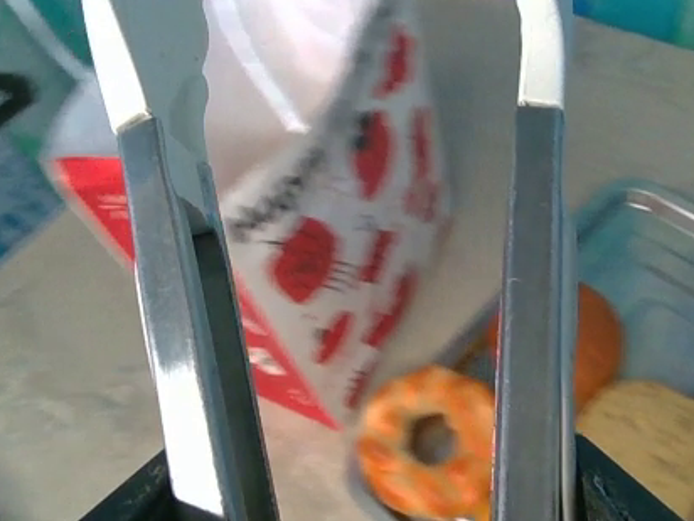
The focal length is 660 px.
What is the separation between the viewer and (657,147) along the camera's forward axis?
57.1cm

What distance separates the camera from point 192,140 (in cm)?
10.6

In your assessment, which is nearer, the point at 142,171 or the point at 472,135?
the point at 142,171

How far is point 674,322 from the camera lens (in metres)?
0.482

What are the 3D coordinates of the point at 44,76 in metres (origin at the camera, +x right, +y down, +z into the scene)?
(-0.309, -0.188, 0.677)

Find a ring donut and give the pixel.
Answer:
[433, 440]

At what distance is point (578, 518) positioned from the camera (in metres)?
0.077

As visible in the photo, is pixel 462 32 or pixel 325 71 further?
pixel 462 32

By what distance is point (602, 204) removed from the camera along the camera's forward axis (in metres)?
0.544

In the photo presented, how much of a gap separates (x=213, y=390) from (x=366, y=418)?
0.393 metres

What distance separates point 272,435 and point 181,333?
443 millimetres

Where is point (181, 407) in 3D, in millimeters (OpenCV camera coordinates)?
(-20, 18, 82)

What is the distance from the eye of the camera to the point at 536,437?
0.076m

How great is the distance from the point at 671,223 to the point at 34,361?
560 millimetres

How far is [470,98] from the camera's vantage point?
653mm

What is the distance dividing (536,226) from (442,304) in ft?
1.493

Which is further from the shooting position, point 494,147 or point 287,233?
point 494,147

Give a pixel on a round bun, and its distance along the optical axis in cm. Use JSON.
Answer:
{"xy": [595, 339], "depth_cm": 44.5}

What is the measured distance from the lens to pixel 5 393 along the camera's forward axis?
1.922ft
